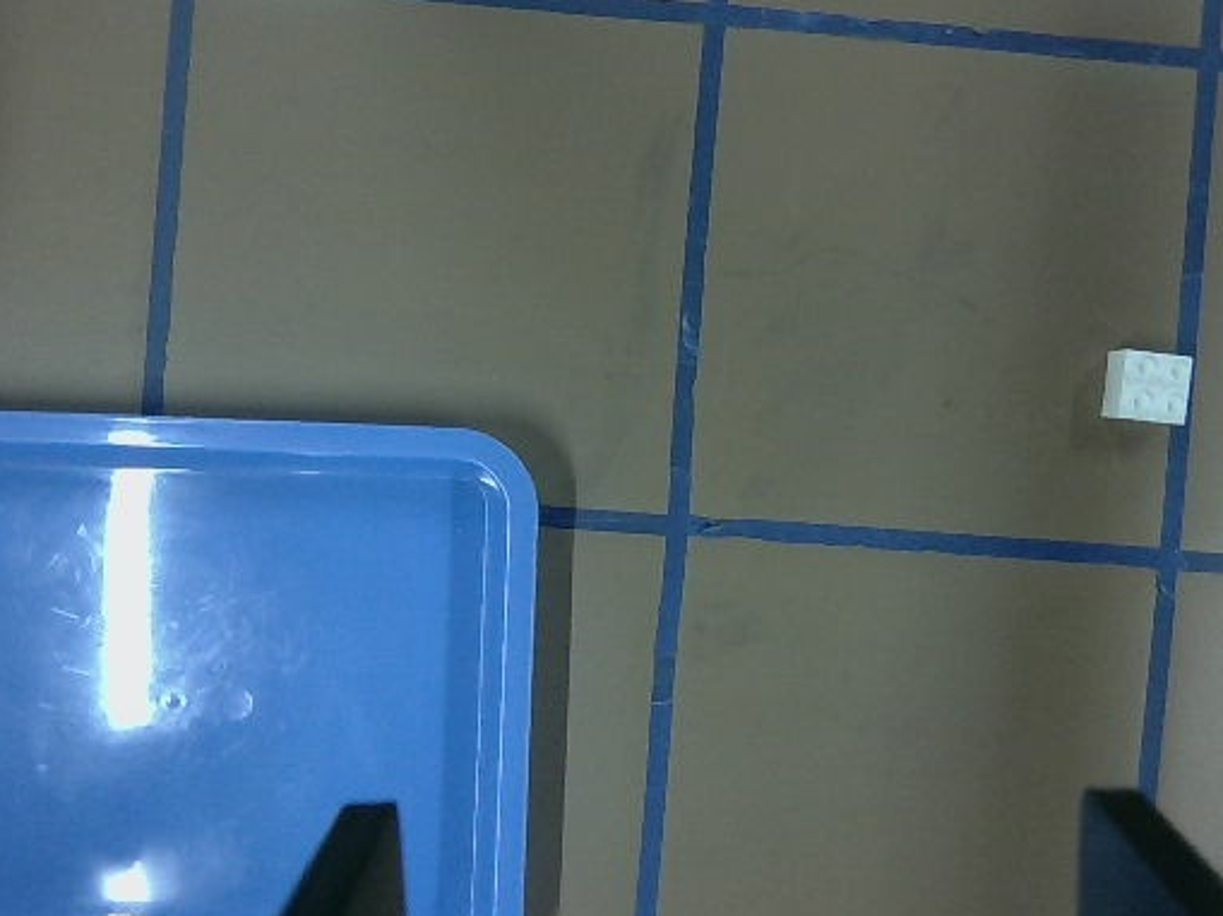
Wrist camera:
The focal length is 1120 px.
Prompt: How wide should I open the fingers to get around the white block at column 1144, row 383?
Response: Best guess: 3.7 centimeters.

Prompt: Depth to the white block at column 1144, row 383, please.
Response: Depth: 52.3 centimeters.

